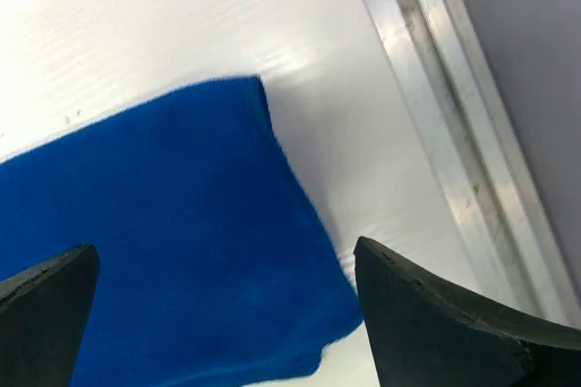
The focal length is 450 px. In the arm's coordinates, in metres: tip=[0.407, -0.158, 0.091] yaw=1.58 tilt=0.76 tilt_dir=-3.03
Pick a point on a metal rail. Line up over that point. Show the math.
Metal rail: at (453, 111)
Where the gripper would land: (241, 220)
Offset right in the picture ≈ 0.098 m
Offset up in the picture ≈ 0.049 m
Picture right, in the arm's axes = (cos(yaw), sin(yaw)) = (cos(1.58), sin(1.58)) = (-0.009, 1.000)
Picture up, in the arm's axes = (-sin(yaw), cos(yaw)) = (-1.000, -0.009)
Move = offset right × picture right + offset up × picture up = 0.098 × (-0.009, 1.000) + 0.049 × (-1.000, -0.009) = (-0.050, 0.098) m
New position = tip + move = (0.407, -0.158) + (-0.050, 0.098) = (0.357, -0.060) m
Length of the move = √((-0.050)² + 0.098²) = 0.110 m
Already lined up (within 0.02 m)? 0.110 ≥ 0.02, so no
